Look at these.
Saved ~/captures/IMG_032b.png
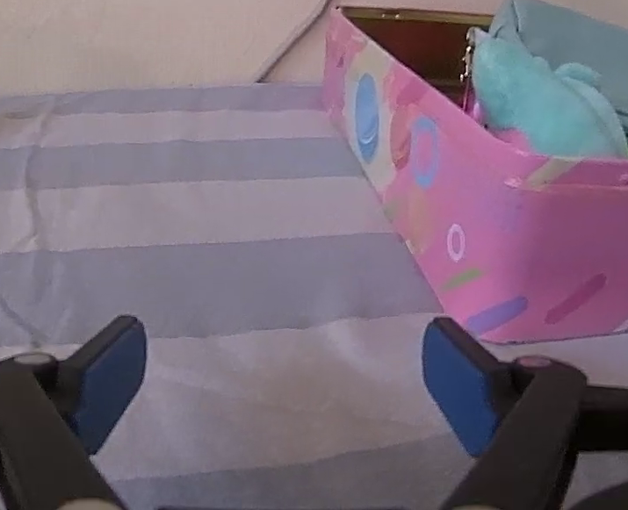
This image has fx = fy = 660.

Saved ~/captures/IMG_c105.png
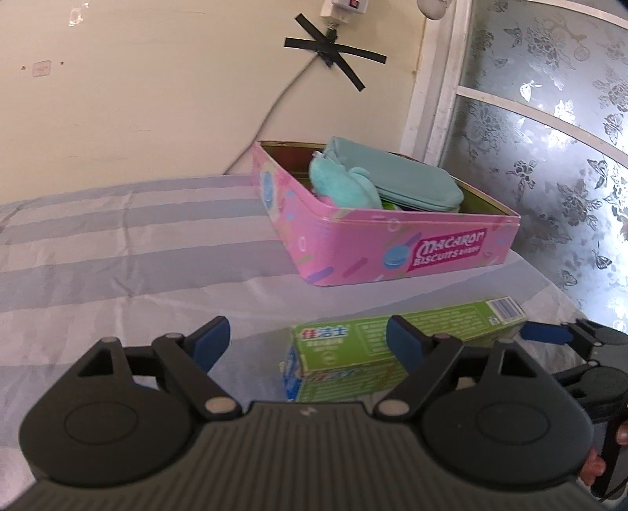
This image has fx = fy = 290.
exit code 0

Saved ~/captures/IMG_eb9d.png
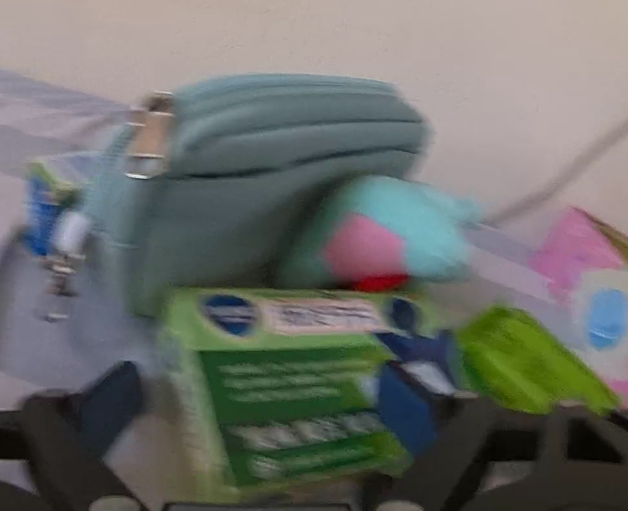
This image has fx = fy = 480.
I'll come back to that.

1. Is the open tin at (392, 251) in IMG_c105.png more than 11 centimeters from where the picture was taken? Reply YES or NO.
YES.
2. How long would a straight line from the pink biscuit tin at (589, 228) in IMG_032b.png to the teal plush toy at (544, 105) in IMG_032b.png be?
4.4 centimeters.
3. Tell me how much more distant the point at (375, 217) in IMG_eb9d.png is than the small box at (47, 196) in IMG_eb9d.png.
3.5 centimeters.
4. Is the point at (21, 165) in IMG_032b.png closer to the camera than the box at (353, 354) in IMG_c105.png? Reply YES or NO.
NO.
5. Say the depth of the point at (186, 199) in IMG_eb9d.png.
13.6 centimeters.
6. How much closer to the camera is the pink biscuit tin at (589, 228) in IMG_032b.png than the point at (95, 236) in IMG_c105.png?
5.8 centimeters.
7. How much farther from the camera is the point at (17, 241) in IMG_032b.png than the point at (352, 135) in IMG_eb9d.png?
7.2 centimeters.
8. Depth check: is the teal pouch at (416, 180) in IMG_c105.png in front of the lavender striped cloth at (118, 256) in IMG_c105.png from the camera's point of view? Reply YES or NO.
NO.
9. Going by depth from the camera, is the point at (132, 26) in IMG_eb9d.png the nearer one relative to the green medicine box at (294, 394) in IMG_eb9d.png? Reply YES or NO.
NO.
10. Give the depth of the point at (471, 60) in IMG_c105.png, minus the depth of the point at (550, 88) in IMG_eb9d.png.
6.0 centimeters.
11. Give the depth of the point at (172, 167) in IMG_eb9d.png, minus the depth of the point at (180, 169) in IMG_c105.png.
-29.9 centimeters.
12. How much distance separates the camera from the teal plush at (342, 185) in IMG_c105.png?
22.9 centimeters.
